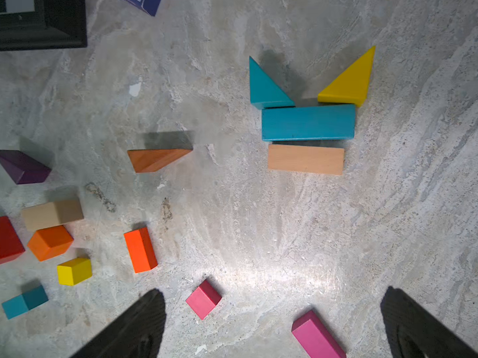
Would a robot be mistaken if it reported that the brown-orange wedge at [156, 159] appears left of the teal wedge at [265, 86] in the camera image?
no
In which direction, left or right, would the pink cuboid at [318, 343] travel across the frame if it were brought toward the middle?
left
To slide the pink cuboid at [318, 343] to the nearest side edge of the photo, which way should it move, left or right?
right
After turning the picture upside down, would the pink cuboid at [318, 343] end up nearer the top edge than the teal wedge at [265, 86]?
yes
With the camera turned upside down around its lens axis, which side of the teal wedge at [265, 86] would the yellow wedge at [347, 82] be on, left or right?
left
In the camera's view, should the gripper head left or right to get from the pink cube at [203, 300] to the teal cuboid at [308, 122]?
right
